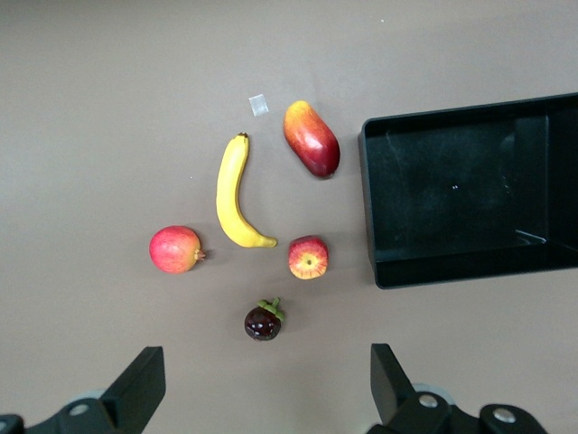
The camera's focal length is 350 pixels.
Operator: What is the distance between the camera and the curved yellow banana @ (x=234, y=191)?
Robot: 55.8 cm
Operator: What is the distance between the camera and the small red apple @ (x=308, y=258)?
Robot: 53.7 cm
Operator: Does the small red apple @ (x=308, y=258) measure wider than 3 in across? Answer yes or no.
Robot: No
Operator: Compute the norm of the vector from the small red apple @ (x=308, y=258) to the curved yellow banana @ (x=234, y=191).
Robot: 15.8 cm
